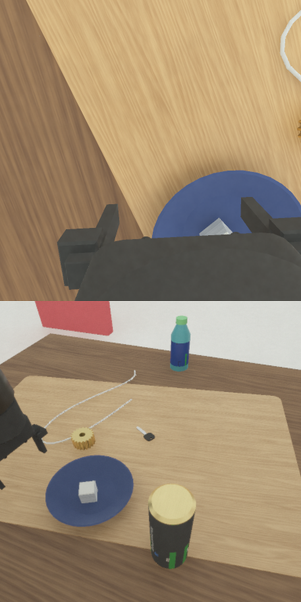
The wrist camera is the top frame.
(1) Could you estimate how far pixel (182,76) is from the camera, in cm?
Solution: 19.7 cm
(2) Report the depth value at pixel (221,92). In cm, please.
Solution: 20.0 cm
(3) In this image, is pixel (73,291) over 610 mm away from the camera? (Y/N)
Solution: N
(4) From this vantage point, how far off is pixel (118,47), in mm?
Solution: 192 mm
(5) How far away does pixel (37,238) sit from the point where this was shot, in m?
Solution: 0.237 m
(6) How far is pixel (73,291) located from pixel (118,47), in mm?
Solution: 256 mm
